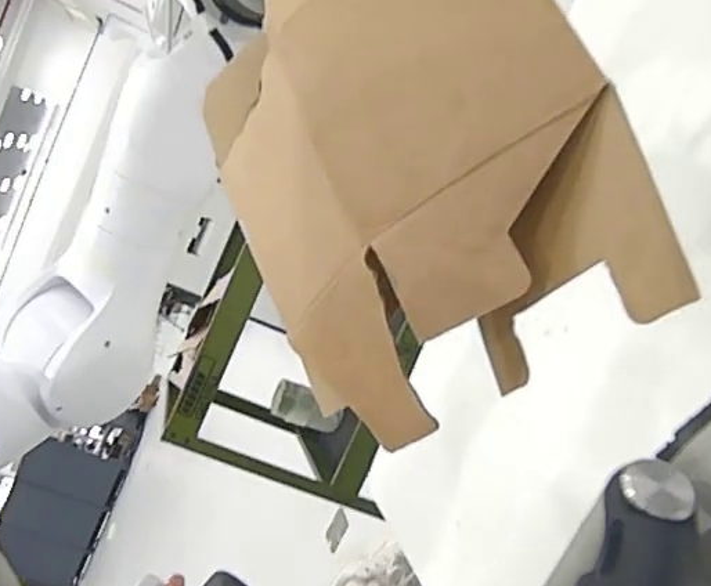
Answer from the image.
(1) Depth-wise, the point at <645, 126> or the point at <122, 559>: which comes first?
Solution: In the comparison between the point at <645, 126> and the point at <122, 559>, the closer to the camera is the point at <645, 126>.
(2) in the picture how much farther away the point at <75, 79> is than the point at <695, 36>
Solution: The front-to-back separation from the point at <695, 36> back to the point at <75, 79> is 5.42 m.
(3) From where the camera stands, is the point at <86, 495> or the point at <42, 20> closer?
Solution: Of the point at <86, 495> and the point at <42, 20>, the shallower in depth is the point at <86, 495>.
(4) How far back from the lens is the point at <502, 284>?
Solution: The depth at the point at <502, 284> is 0.19 m.
